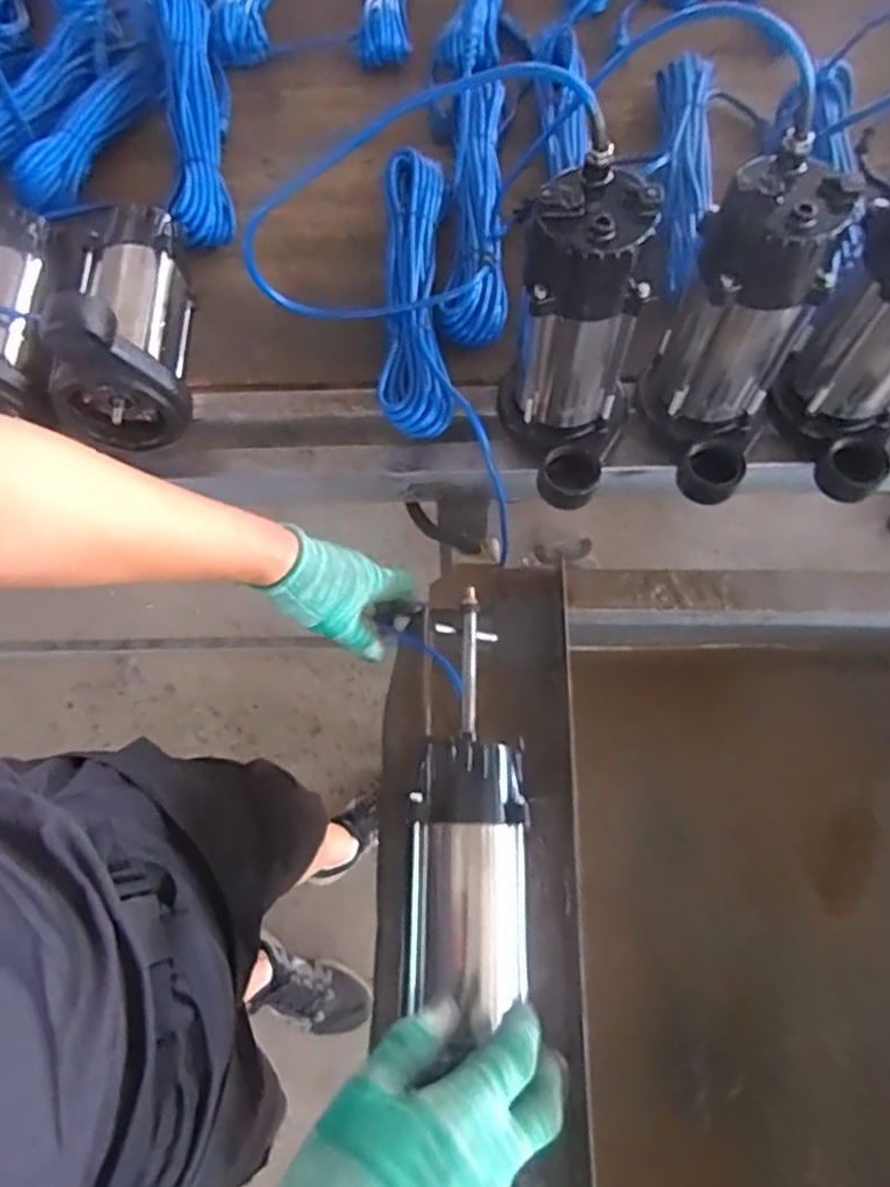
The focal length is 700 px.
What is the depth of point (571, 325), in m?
0.521
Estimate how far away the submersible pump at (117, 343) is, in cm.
67.4
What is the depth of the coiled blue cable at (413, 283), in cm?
73.0
